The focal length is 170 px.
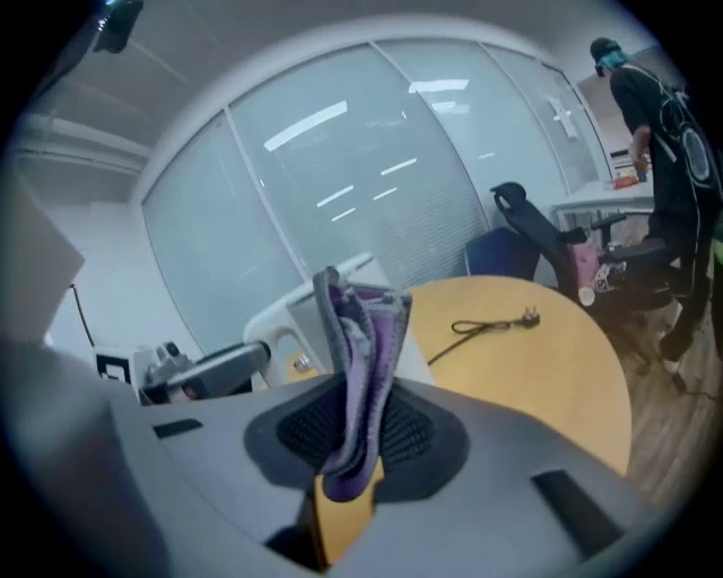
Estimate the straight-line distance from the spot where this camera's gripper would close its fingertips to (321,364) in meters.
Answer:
0.09

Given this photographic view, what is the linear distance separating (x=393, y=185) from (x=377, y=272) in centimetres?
81.8

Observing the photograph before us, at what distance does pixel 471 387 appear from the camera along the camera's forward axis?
0.24m

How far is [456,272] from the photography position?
0.91m

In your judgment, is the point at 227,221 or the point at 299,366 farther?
the point at 227,221

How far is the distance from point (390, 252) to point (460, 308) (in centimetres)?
50.5

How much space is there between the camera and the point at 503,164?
773mm

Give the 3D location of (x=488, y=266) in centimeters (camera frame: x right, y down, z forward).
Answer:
(65.2, -11.6, 76.7)

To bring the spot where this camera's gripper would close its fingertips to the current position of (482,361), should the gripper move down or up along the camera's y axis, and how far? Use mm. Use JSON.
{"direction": "down", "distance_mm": 86}

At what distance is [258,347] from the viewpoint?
14.6 cm

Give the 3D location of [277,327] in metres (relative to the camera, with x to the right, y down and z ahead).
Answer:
(-0.090, 0.041, 0.166)

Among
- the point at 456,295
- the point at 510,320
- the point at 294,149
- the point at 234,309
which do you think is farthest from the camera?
the point at 234,309

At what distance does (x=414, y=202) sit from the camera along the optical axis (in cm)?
82.9

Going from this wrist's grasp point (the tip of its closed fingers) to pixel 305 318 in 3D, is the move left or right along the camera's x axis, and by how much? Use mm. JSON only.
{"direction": "left", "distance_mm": 50}

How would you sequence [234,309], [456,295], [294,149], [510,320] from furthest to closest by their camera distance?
[234,309]
[294,149]
[456,295]
[510,320]

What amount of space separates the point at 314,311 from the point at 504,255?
1.01m

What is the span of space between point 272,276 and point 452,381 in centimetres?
94.8

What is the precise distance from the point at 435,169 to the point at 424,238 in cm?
40.1

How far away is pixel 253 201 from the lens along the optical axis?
2.632ft

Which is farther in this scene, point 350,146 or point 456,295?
point 350,146

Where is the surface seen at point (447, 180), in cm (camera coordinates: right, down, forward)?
(47.5, -61.1, 80.2)

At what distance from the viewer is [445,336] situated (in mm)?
397

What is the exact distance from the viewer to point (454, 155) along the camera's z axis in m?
0.77

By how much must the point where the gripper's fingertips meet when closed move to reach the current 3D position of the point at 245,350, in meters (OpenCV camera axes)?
(-0.103, 0.005, 0.031)

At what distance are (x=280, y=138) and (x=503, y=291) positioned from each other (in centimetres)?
127.2

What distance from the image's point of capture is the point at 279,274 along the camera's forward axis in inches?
35.27
